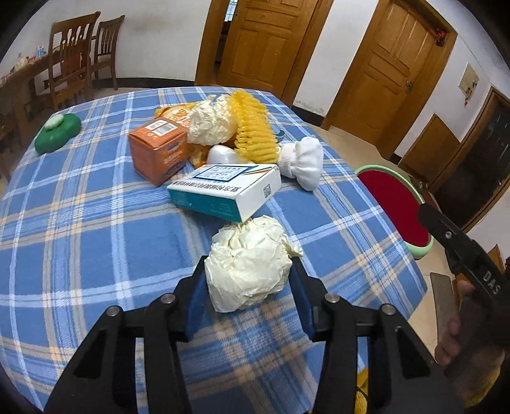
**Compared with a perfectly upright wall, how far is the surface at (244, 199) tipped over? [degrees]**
38°.

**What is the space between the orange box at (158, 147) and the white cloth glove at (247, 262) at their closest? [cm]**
9 centimetres.

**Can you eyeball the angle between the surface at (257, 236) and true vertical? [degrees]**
76°.

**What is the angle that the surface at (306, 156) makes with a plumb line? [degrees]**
42°.

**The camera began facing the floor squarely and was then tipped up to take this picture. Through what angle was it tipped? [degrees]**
41°.

